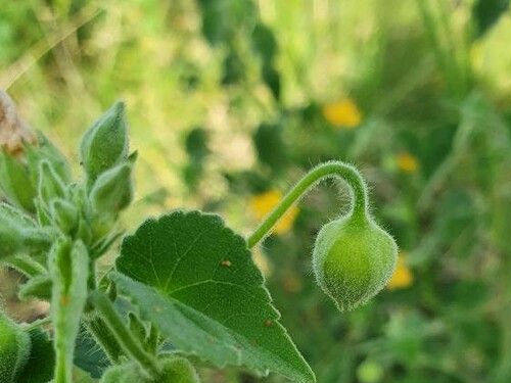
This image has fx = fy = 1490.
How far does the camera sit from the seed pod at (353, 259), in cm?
23.2 centimetres
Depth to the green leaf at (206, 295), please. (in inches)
8.7 inches
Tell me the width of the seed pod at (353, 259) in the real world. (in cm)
1.3 centimetres
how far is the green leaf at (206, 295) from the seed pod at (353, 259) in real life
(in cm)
2.5 centimetres
